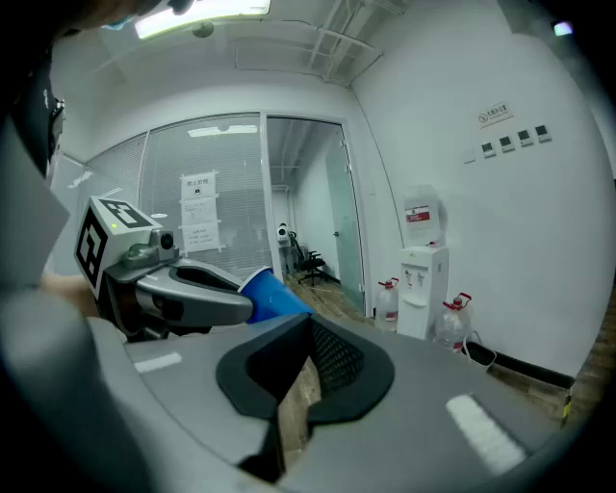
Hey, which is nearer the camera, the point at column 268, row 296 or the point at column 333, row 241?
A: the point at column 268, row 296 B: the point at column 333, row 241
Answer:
A
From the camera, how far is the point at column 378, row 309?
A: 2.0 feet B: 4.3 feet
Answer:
B
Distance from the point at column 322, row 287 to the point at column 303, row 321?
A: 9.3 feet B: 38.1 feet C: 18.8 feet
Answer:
A
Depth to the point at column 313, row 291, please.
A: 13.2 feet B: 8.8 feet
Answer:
B
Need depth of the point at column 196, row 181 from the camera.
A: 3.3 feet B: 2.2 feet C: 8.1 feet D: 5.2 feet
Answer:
A
